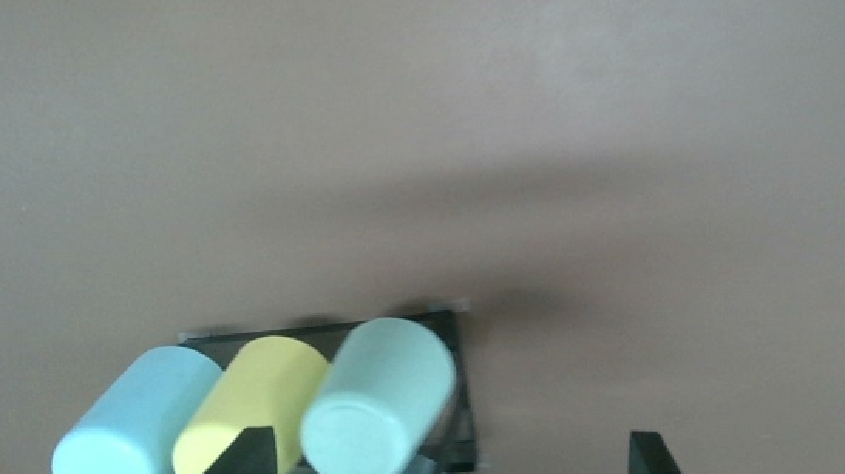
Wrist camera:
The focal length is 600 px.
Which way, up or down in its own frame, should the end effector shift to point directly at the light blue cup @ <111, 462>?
down
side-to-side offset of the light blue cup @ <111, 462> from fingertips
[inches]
left: 7.8in
